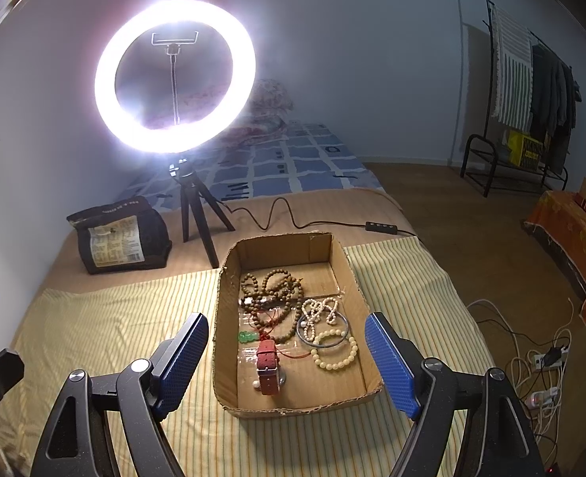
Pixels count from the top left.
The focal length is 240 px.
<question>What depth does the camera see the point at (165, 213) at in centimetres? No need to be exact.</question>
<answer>62 cm</answer>
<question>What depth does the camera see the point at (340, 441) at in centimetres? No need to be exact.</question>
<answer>19 cm</answer>
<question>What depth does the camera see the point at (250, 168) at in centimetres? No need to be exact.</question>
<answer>86 cm</answer>
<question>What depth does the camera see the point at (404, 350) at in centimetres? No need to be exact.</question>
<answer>8 cm</answer>
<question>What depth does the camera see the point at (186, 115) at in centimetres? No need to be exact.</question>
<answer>32 cm</answer>
